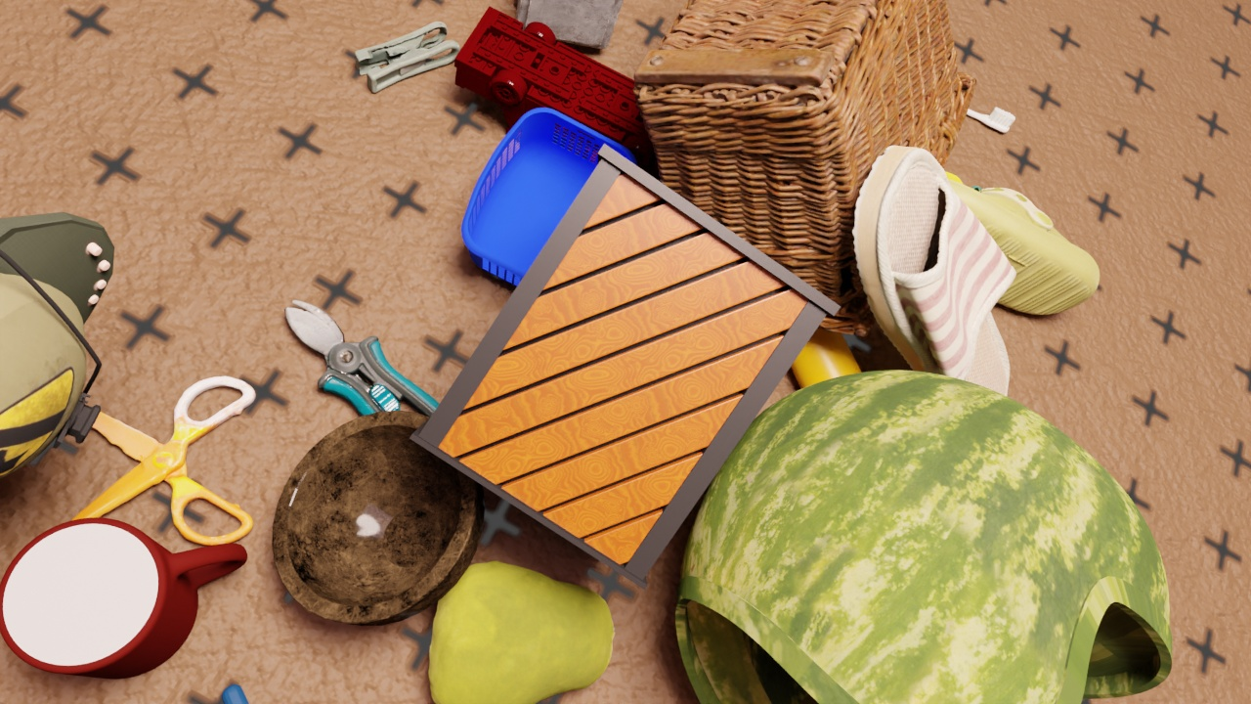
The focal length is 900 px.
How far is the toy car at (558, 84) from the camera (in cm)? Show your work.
Edges: (462, 48), (655, 169)
True size ≈ 16.7 cm
Size in the image = √((655 − 462)² + (169 − 48)²) = 228 px
Depth = focal length × true size ÷ size in the image = 900 × 16.7 ÷ 228 = 65.9 cm
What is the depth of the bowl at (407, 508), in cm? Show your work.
Edges: (378, 412), (377, 624)
True size ≈ 12.3 cm
Size in the image = √((378 − 377)² + (624 − 412)²) = 212 px
Depth = focal length × true size ÷ size in the image = 900 × 12.3 ÷ 212 = 52.2 cm
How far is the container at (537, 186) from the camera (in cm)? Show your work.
Edges: (598, 132), (474, 262)
True size ≈ 12.3 cm
Size in the image = √((598 − 474)² + (262 − 132)²) = 180 px
Depth = focal length × true size ÷ size in the image = 900 × 12.3 ÷ 180 = 61.5 cm
